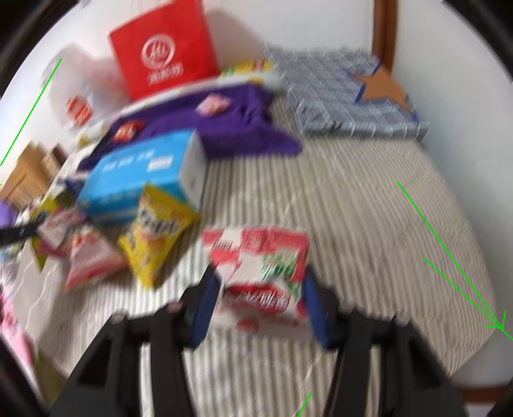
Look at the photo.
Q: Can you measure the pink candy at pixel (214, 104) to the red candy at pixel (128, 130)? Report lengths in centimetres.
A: 18.4 centimetres
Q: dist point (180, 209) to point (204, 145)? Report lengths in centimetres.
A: 9.6 centimetres
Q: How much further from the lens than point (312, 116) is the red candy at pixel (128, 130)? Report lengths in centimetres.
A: 6.9 centimetres
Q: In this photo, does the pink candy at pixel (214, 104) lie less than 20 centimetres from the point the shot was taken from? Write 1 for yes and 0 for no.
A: 0
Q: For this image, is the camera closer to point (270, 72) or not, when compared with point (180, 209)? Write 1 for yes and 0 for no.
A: 0
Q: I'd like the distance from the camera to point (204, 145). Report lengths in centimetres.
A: 22.4 centimetres
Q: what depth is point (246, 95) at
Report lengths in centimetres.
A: 31.0 centimetres
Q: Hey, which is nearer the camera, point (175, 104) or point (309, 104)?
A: Point (309, 104)
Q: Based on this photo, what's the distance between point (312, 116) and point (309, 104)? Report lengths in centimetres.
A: 2.8 centimetres
